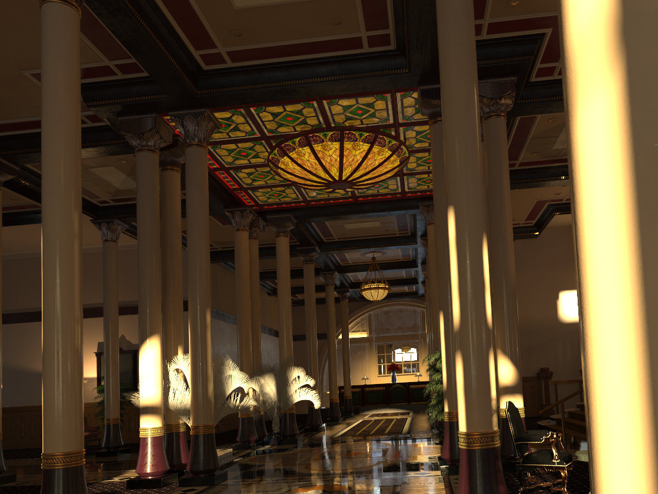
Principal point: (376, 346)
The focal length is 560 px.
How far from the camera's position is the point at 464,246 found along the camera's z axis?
5002mm

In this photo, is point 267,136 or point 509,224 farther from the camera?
point 267,136

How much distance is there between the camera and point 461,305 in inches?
197

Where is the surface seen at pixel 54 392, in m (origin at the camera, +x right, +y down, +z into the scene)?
(-2.99, 0.43, 5.25)

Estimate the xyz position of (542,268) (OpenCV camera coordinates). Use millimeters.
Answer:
(5713, -2644, 18934)

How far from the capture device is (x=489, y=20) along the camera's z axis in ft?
24.7

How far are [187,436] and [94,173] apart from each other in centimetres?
839

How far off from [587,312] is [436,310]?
13075 millimetres

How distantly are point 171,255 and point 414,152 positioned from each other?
17.4 ft

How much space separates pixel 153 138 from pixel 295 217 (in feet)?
20.0

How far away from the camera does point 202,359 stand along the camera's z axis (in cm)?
871

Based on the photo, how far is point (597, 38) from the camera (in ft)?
3.22

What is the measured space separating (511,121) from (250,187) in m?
6.12

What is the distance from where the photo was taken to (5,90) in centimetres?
857

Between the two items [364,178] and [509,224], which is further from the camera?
[364,178]

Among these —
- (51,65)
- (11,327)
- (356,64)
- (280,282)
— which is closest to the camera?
(51,65)

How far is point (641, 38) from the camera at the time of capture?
0.93 metres

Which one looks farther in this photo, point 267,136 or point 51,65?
point 267,136

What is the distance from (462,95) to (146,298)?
5.96m

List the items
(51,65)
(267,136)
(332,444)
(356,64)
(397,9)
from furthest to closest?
1. (332,444)
2. (267,136)
3. (356,64)
4. (397,9)
5. (51,65)

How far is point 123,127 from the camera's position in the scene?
8902mm

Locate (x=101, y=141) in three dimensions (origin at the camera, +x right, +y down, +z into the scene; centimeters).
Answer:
(-488, -365, 994)

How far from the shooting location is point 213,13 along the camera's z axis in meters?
7.10
